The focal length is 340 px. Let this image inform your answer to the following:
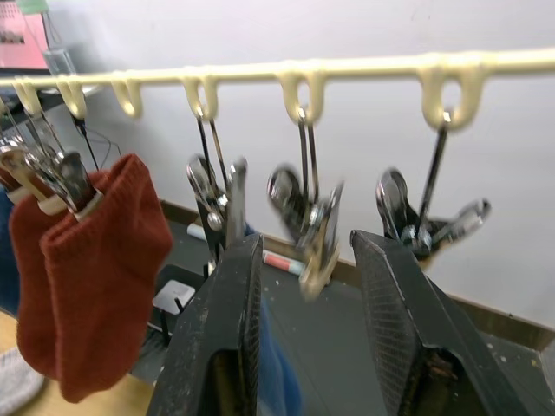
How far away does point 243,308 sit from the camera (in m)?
0.067

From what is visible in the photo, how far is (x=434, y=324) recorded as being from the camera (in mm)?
62

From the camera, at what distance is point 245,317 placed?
6.6 cm

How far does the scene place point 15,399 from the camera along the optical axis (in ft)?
1.105

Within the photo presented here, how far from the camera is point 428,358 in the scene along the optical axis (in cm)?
6.0

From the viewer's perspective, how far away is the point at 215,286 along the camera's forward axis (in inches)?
2.85

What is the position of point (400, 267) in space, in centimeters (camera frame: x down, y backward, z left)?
(1.3, -7.5, -2.7)

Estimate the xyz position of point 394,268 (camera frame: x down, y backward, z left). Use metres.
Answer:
(0.013, -0.075, -0.025)

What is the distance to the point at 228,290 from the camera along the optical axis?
2.78 inches

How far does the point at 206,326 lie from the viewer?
0.209ft

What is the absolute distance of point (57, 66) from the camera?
40.35 inches

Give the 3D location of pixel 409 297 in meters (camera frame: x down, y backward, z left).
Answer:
(0.018, -0.067, -0.026)

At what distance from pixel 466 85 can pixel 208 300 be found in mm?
143
